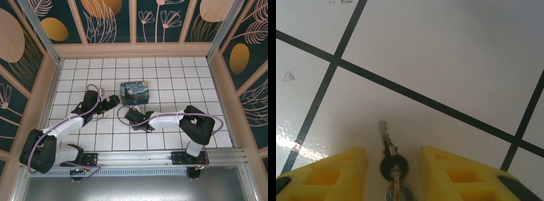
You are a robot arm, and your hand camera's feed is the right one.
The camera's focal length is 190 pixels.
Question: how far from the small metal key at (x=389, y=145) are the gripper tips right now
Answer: 0.6 cm

